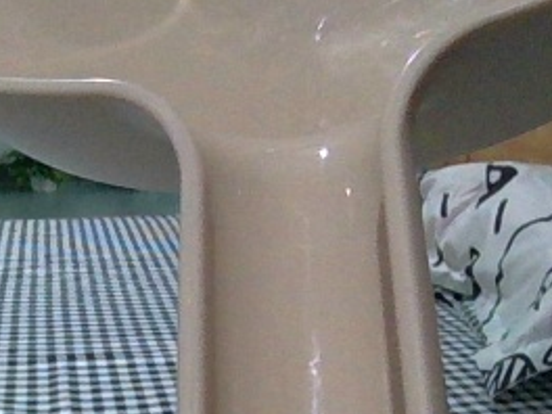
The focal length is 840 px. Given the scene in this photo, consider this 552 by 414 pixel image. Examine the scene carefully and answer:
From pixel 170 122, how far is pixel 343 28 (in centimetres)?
8.4

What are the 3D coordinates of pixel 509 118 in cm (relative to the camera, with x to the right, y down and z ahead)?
(3.3, -1.2, 12.5)

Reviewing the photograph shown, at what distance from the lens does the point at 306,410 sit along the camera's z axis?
0.091 m

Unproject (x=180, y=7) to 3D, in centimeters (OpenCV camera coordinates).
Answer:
(-2.1, -4.3, 18.9)

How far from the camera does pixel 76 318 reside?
1.061m

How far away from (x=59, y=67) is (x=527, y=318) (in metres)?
0.740

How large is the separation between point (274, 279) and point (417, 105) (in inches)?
1.07

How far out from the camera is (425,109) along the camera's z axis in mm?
110

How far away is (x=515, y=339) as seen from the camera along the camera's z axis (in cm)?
85.5

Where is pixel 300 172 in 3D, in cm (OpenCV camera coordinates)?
(0.3, -0.4, 11.4)

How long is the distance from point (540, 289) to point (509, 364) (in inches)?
3.25

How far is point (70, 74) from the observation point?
0.615 feet

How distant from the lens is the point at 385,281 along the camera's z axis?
0.096 m

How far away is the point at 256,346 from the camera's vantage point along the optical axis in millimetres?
96

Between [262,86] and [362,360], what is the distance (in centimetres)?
9.2

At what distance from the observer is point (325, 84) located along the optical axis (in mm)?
171

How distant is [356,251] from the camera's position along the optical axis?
0.340 ft

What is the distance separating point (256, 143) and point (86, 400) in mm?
746
